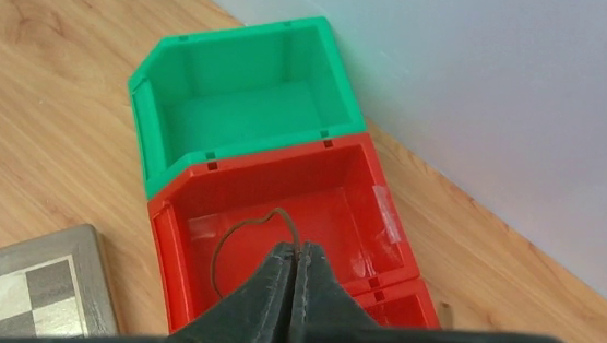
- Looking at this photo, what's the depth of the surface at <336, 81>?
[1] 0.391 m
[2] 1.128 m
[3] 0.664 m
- 1
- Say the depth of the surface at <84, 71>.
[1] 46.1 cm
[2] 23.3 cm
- 1
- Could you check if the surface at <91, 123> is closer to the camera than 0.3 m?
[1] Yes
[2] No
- 2
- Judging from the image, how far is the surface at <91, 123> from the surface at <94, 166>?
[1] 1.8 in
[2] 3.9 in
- 1
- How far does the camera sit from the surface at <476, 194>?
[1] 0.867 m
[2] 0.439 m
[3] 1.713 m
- 2
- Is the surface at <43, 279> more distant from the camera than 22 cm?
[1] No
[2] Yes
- 2
